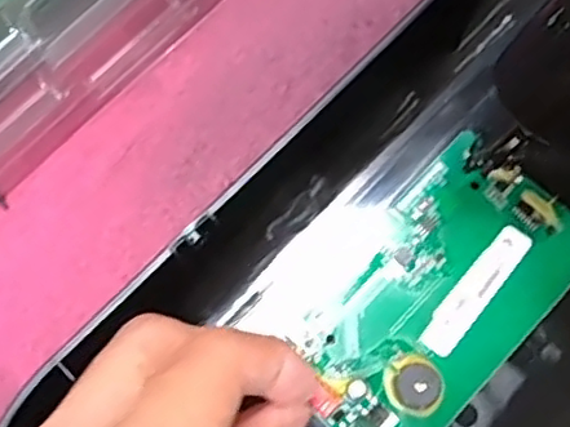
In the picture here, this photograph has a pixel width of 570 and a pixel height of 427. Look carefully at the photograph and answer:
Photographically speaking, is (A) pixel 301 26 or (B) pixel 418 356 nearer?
(B) pixel 418 356

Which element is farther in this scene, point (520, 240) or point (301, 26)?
point (301, 26)

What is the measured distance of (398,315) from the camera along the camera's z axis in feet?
0.812

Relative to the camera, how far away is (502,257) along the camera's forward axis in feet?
0.832

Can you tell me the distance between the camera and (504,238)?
0.256 m

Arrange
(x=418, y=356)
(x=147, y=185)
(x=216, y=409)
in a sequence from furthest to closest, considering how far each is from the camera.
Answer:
(x=147, y=185) > (x=418, y=356) > (x=216, y=409)

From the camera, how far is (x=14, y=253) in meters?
0.258

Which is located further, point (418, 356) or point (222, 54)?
point (222, 54)

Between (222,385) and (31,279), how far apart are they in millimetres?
116

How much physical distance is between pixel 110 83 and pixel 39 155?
0.121 ft

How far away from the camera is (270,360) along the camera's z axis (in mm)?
184

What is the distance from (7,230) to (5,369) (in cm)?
4.9

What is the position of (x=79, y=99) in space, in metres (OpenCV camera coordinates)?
(-0.075, -0.041, 0.273)

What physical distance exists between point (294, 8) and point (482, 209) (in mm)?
104

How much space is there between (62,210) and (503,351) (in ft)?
0.515

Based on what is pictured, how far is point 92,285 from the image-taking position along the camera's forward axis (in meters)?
0.255

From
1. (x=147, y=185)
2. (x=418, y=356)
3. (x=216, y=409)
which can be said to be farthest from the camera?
(x=147, y=185)

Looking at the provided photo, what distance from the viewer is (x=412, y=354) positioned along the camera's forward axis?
0.796ft

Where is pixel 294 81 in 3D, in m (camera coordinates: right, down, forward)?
(0.003, -0.048, 0.282)

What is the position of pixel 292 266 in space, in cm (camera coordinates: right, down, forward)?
(0.2, 1.8, 25.6)

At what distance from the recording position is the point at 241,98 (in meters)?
0.278

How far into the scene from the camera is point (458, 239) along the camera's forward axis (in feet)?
0.837

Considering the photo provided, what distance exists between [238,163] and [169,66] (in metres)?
0.045
